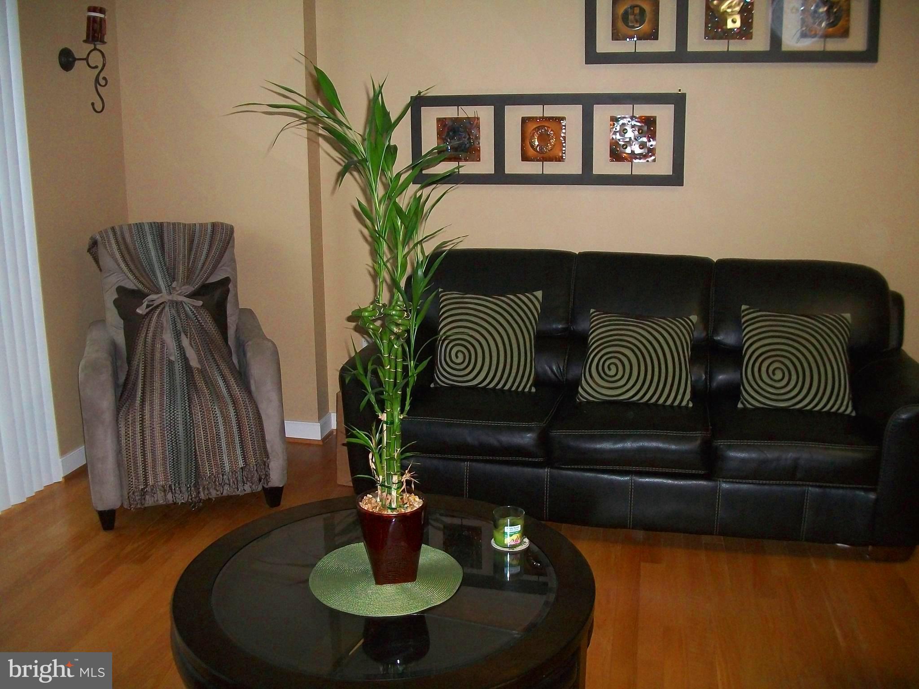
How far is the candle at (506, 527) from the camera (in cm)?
217.9
